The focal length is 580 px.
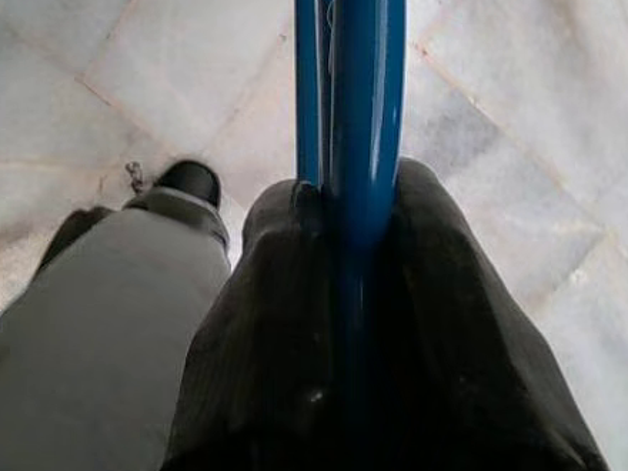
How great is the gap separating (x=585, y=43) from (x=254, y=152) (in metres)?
0.389

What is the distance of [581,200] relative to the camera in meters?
0.695

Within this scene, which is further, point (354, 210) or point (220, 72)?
point (220, 72)

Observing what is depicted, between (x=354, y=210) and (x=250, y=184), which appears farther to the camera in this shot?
(x=250, y=184)

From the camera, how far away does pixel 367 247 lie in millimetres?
73

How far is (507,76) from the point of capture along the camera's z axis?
645 mm

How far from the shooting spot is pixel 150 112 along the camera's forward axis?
585 millimetres

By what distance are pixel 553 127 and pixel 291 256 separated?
671 millimetres

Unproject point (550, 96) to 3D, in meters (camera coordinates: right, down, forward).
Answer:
(0.264, -0.157, 0.659)

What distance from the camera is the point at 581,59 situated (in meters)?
0.656

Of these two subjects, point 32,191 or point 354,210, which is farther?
point 32,191

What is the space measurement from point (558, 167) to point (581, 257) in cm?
11.5

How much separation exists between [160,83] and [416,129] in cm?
27.8

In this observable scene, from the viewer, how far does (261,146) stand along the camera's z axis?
60.9 cm

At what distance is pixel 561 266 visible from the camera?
0.708 m

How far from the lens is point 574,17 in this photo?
645mm

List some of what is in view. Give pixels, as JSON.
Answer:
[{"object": "blue hanger", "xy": [351, 47]}]

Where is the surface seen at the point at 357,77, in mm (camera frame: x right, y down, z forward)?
(5, -19, 69)
